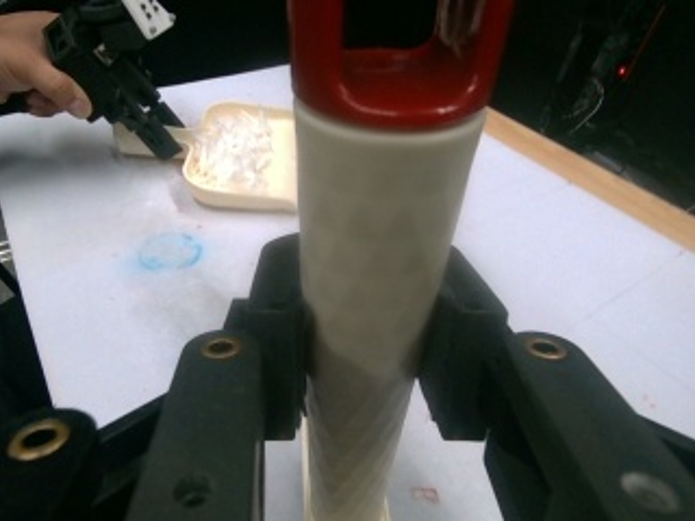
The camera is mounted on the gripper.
What's the depth to the dustpan @ 237,153? No need to be exact. Reply in plain English. Maybe 17 inches.
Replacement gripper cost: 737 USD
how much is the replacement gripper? The replacement gripper costs 737 USD.
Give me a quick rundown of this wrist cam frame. A black gripper is holding a white cylindrical handle with a red end, over a white table. Behind it, a hand at the upper left works another black gripper that holds a cream dustpan with white shredded bits in it. The background past the table is mostly dark.
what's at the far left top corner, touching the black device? A person's hand
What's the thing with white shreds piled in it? A cream dustpan
Compute the depth of the point @ 385,237 in camera coordinates. No need to be exact. Reply in plain English. Roughly 3 inches.
How far is the spot at 378,311 from me, looking through this camera? No need to be exact. Reply in plain English. Estimated at 3 inches.
